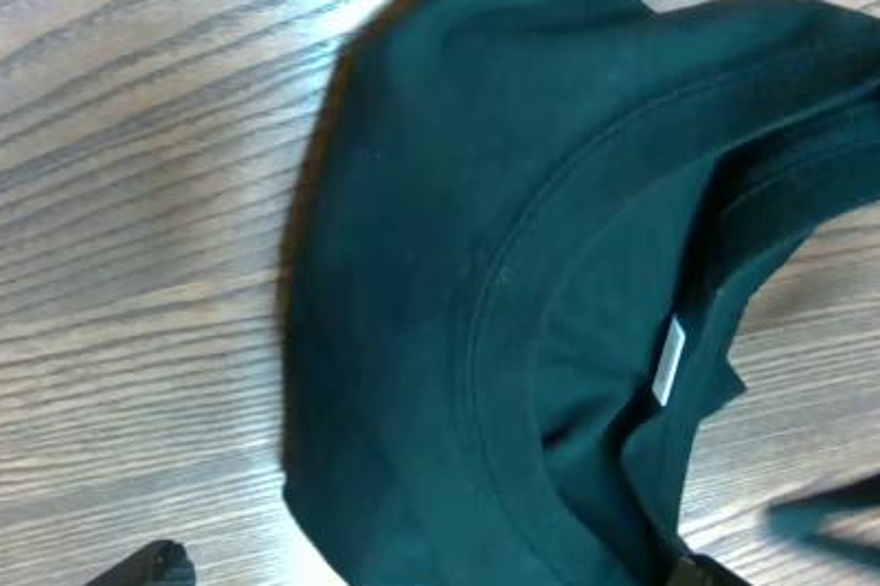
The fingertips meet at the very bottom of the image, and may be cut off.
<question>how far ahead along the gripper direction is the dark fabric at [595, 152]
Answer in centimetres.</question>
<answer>Still 15 cm.</answer>
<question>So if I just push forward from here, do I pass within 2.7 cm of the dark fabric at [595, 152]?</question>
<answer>nope</answer>
